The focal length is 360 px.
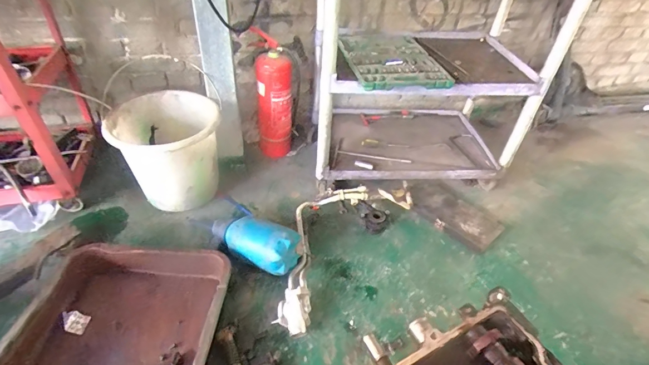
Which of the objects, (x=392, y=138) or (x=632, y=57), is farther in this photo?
(x=632, y=57)

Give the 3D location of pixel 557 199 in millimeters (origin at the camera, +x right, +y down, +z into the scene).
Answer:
(869, 63, 1327)

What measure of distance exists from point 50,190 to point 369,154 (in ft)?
3.30

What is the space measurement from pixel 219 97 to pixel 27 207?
0.64 metres

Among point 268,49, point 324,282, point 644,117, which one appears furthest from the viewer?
point 644,117

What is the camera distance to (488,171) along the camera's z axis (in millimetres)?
1260

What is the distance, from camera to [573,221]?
1248mm

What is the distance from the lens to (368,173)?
1223mm

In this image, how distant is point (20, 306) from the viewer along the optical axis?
0.89 m

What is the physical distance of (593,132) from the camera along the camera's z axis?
5.119ft

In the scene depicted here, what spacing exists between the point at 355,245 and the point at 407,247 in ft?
0.56

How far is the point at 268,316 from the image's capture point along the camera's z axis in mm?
925

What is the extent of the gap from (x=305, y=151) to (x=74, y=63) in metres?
0.84

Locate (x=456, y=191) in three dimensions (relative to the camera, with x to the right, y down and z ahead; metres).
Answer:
(0.490, 0.032, 1.319)

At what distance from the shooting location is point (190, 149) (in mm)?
1058

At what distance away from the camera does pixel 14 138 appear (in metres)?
1.15

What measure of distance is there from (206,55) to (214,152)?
300 mm

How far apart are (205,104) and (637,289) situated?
1.42 metres

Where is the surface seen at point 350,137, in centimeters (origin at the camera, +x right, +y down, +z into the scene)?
(10.2, -17.9, 140.0)

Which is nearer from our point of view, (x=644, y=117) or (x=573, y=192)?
(x=573, y=192)

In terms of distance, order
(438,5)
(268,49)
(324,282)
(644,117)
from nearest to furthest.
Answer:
(324,282)
(268,49)
(438,5)
(644,117)

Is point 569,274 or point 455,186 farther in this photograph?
point 455,186

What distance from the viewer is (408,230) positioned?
1.19 m
